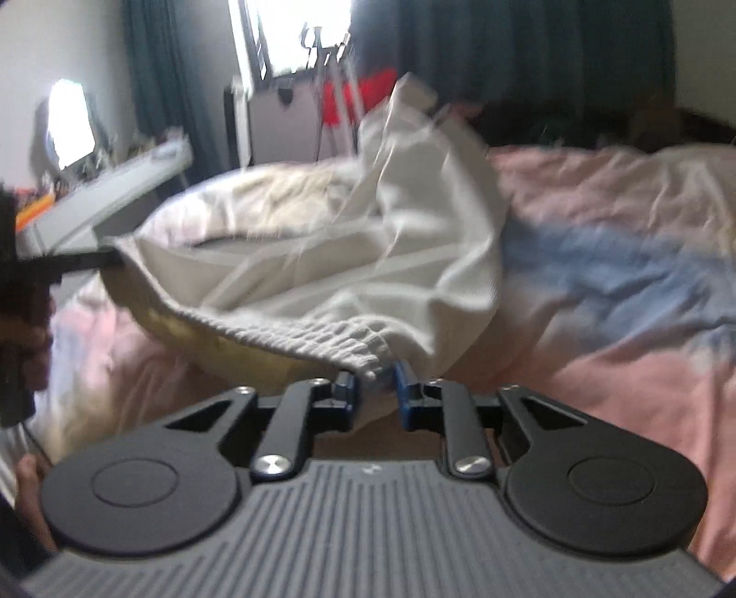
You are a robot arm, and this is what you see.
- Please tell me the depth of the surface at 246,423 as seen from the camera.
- 7.5 centimetres.
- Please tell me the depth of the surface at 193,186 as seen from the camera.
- 174.9 centimetres.
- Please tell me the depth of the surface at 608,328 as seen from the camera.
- 24.3 centimetres.
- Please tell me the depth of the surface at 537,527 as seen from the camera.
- 3.8 centimetres.
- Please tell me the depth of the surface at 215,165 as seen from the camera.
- 177.8 centimetres.
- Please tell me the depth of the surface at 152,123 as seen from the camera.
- 160.0 centimetres.
